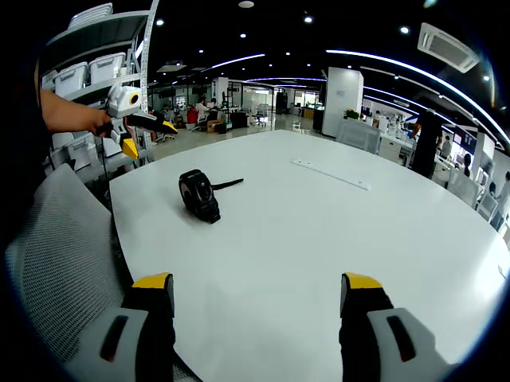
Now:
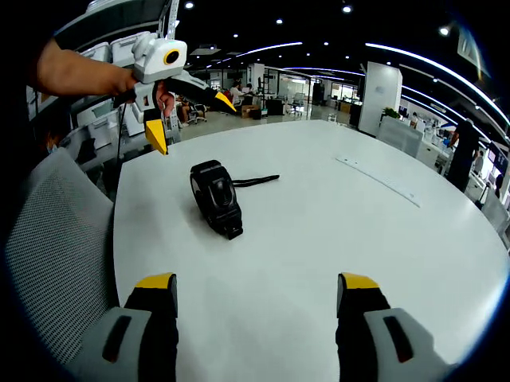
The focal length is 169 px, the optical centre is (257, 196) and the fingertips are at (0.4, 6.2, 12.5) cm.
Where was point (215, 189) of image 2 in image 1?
[199, 187]
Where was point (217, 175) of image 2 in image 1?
[200, 178]
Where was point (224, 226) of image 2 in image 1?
[207, 213]
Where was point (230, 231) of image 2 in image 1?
[212, 217]
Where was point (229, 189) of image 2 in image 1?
[208, 187]
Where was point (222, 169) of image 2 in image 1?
[202, 174]
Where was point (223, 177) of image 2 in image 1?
[204, 180]
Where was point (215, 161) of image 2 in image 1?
[197, 170]
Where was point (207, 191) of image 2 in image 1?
[194, 189]
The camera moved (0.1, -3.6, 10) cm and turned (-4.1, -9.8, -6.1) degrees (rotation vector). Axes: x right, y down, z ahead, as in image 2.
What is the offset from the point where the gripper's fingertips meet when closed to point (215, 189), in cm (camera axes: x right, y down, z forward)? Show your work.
Match in image 1: (199, 187)
Lens distortion: too large to triangulate
Depth by eye: about 19.8 cm
Right of the camera = (x - centre x) * depth / focal length = (215 - 257) * 19.8 / 169 = -4.9 cm
Down from the camera = (y - centre y) * depth / focal length = (189 - 196) * 19.8 / 169 = -0.8 cm
From the fingertips = (right, down, depth) - fingertips = (-4.9, -0.8, 19.8) - (0.4, 6.2, 12.5) = (-5.3, -7.0, 7.3) cm
If I closed now, would that point be between the fingertips? no
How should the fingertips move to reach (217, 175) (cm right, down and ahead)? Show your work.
Match in image 1: (200, 178)
Lens distortion: too large to triangulate
Depth by eye: about 20.3 cm
Right of the camera: about -4.9 cm
Down from the camera: about -2.7 cm
From the fingertips = (right, down, depth) - fingertips = (-4.9, -2.7, 20.3) - (0.4, 6.2, 12.5) = (-5.3, -8.9, 7.8) cm
If I closed now, would that point be between the fingertips? no
